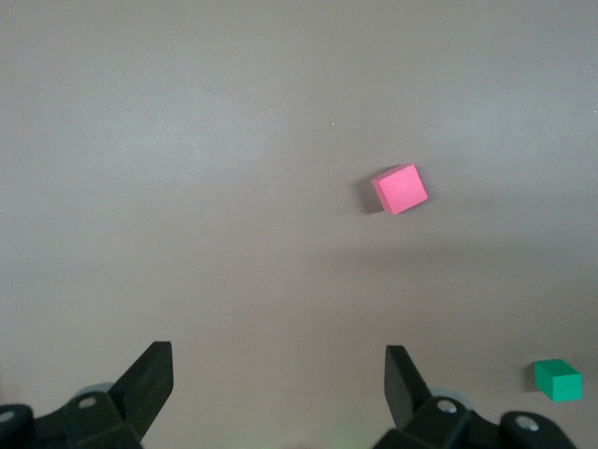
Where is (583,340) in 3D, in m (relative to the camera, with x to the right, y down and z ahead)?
(0.521, 0.208, 0.665)

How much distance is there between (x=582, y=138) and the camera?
60.0cm

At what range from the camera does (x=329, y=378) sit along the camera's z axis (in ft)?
2.227

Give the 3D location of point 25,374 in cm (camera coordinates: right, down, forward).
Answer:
(-52.2, 27.6, 67.9)

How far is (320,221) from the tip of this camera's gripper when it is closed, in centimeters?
46.9

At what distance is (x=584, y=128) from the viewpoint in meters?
0.598

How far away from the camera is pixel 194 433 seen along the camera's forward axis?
2.300ft

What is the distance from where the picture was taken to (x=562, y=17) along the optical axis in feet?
1.861

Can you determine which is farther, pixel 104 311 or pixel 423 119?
pixel 104 311

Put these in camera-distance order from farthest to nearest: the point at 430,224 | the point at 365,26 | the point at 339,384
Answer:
the point at 339,384
the point at 430,224
the point at 365,26

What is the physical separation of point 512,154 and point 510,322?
301 mm

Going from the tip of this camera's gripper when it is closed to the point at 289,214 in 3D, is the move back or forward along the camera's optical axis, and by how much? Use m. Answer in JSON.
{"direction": "forward", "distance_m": 0.459}

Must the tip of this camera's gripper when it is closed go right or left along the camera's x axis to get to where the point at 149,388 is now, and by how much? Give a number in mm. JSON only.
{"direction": "left", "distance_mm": 44}

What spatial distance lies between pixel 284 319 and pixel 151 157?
0.363 m

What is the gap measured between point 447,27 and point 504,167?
246mm

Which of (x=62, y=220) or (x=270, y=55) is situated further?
(x=62, y=220)

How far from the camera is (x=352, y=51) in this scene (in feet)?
1.891

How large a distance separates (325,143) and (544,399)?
637mm

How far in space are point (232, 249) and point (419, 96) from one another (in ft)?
1.326

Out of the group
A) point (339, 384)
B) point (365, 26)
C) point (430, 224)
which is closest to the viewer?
point (365, 26)

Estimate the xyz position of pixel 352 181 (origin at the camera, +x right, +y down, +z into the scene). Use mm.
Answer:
(86, -79, 613)

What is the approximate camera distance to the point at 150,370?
129mm

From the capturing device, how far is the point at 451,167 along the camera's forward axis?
0.609 metres

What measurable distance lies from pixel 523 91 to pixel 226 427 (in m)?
0.801

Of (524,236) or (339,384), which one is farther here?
(339,384)

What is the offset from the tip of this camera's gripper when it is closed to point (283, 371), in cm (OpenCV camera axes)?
(-2.4, 20.6, 51.2)

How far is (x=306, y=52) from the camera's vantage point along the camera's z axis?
1.892ft
